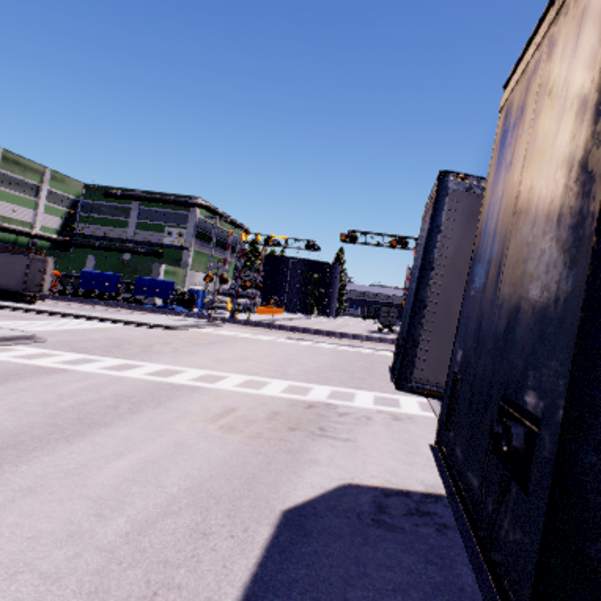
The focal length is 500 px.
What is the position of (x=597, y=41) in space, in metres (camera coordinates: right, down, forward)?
(1.13, -0.99, 1.71)

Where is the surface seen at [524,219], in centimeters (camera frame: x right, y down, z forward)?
(110, -40, 231)

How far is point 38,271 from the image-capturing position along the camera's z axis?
129 ft

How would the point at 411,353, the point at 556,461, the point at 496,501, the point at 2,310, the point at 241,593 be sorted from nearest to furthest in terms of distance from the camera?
the point at 556,461, the point at 496,501, the point at 241,593, the point at 411,353, the point at 2,310

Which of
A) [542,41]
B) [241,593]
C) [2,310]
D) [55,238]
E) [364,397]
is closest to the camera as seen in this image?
[542,41]

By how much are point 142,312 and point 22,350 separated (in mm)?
26374

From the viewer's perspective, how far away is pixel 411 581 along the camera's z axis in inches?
212

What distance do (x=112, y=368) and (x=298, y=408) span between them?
6492 mm

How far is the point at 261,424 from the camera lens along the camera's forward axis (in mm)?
11437

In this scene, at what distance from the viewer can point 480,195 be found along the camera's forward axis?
6.08 m

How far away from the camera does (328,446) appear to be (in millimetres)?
10160

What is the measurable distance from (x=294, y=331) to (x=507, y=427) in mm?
41142

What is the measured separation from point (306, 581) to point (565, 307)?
467cm

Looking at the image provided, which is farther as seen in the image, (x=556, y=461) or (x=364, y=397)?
(x=364, y=397)

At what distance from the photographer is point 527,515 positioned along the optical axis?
5.16 feet

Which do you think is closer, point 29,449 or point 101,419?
point 29,449

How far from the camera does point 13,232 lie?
60.0m

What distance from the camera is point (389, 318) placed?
63.0 metres

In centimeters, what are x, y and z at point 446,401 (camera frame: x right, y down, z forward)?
(107, 72, 359)

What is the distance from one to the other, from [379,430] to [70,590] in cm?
796

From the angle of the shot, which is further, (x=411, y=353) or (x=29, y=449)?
(x=29, y=449)

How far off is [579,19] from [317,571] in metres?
5.40

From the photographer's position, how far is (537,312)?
6.06 ft
